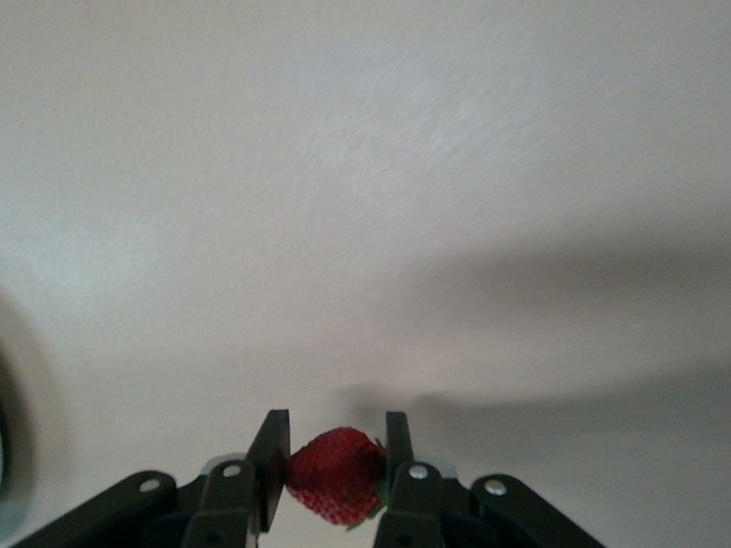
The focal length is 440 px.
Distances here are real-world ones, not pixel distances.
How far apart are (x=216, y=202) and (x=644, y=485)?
0.668ft

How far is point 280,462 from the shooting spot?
0.474ft

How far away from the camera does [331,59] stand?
16.9cm

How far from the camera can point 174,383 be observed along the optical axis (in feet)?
0.737

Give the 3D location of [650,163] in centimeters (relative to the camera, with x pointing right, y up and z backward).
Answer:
(9.0, 3.6, -14.0)

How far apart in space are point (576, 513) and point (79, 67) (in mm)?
294

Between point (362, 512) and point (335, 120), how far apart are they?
0.142 meters

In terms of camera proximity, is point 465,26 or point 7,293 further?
point 7,293

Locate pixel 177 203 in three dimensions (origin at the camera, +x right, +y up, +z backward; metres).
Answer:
(-0.089, 0.034, -0.205)

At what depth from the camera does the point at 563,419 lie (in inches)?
6.41

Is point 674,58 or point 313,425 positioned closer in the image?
point 674,58

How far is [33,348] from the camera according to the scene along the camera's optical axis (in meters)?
0.257

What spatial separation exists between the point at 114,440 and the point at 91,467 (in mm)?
31

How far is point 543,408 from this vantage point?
16.5 cm

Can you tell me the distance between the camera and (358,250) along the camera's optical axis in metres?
0.179

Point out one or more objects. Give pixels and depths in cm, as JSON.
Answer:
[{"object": "strawberry", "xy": [336, 475], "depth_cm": 14.1}]

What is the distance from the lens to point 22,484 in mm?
283

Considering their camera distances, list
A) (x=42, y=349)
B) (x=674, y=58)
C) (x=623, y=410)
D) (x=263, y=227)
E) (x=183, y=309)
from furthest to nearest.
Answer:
1. (x=42, y=349)
2. (x=183, y=309)
3. (x=263, y=227)
4. (x=623, y=410)
5. (x=674, y=58)
